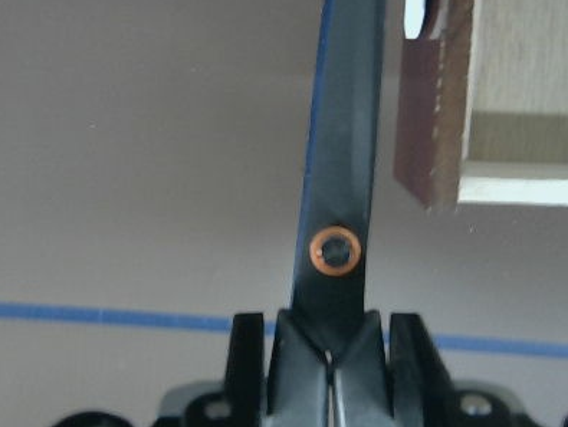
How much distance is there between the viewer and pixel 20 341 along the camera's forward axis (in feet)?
1.38

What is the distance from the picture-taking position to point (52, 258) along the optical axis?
40.9 centimetres

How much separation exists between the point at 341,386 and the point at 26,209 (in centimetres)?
31.1

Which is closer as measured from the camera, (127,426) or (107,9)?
(127,426)

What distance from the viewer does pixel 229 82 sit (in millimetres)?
394

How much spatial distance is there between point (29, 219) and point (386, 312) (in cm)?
22.8

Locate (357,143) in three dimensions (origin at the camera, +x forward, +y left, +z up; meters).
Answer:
(0.138, -0.015, 0.015)

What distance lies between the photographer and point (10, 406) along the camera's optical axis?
428mm

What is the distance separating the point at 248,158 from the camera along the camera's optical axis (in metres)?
0.40

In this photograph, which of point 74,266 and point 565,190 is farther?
point 74,266

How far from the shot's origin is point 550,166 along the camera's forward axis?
0.28 meters

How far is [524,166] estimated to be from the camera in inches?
10.95

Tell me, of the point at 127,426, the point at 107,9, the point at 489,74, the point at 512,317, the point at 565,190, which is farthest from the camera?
the point at 512,317

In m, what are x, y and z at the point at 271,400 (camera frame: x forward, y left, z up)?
(0.143, 0.003, -0.039)

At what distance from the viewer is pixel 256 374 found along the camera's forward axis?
0.13 m

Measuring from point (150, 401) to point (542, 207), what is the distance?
27.7 centimetres

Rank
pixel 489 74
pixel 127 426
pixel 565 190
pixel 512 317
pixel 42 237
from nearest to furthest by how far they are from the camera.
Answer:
pixel 127 426 → pixel 565 190 → pixel 489 74 → pixel 42 237 → pixel 512 317

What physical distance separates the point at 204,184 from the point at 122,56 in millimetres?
89

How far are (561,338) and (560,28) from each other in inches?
9.47

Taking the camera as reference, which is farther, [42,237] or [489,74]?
[42,237]

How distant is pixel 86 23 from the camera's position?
0.38 metres

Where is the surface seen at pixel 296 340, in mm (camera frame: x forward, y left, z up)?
(141, -3, -26)
